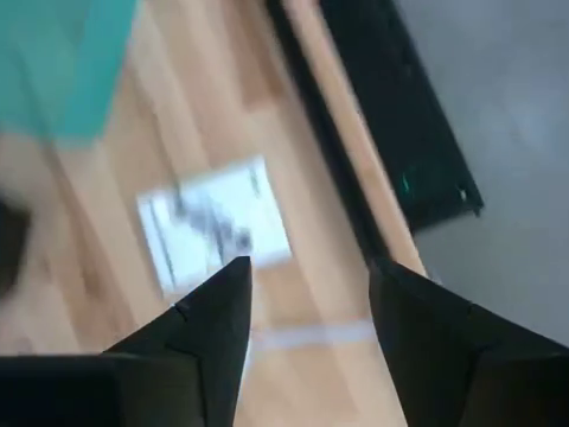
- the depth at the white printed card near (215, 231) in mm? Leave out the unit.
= 325
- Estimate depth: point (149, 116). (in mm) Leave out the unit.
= 349
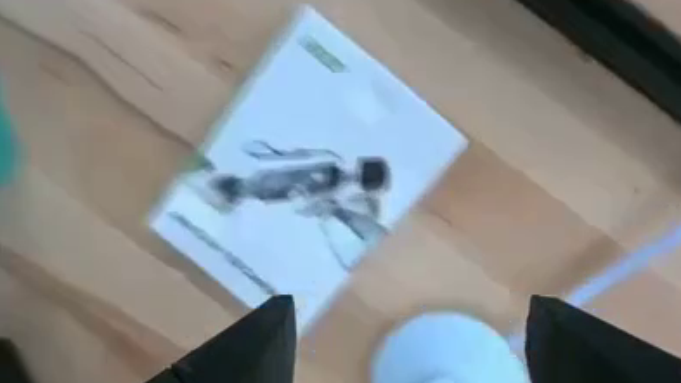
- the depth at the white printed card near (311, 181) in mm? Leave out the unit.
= 235
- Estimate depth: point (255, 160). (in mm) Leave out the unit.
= 238
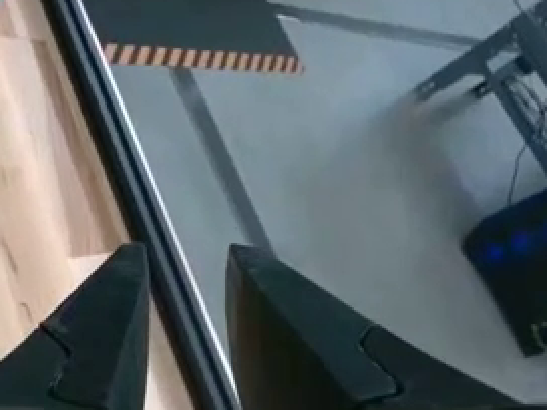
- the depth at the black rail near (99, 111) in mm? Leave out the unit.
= 452
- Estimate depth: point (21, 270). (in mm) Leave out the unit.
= 366
